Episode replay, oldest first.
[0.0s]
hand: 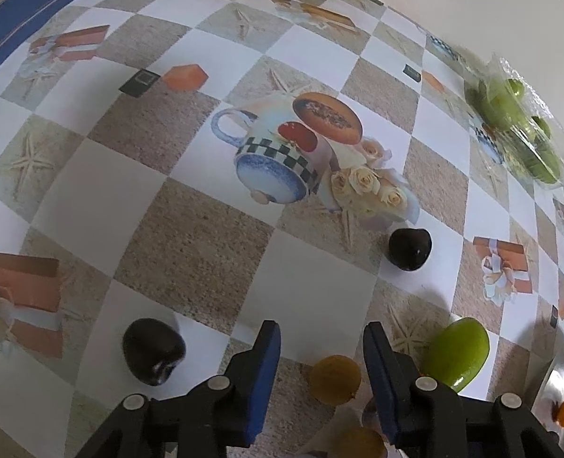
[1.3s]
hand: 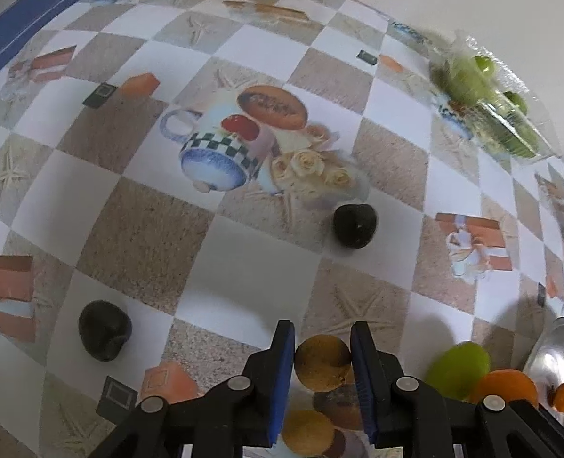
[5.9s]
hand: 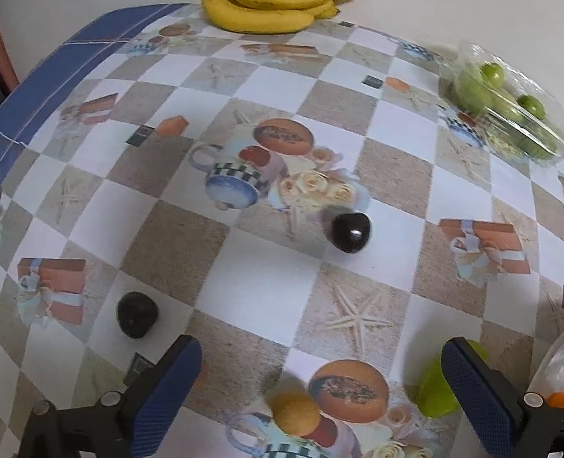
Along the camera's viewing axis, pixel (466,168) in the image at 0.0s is 216 mm out.
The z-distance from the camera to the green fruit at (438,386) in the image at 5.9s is 131 mm.
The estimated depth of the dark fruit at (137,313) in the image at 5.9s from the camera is 152 mm.
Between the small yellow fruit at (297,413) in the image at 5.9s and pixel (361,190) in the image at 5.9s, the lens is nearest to the small yellow fruit at (297,413) in the image at 5.9s.
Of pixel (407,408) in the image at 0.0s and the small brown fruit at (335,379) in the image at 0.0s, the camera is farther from the small brown fruit at (335,379) in the image at 0.0s.
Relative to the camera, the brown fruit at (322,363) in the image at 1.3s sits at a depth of 104 mm.
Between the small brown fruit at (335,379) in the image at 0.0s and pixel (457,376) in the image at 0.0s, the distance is 74 mm.
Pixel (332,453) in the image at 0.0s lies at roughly 120 mm from the camera.
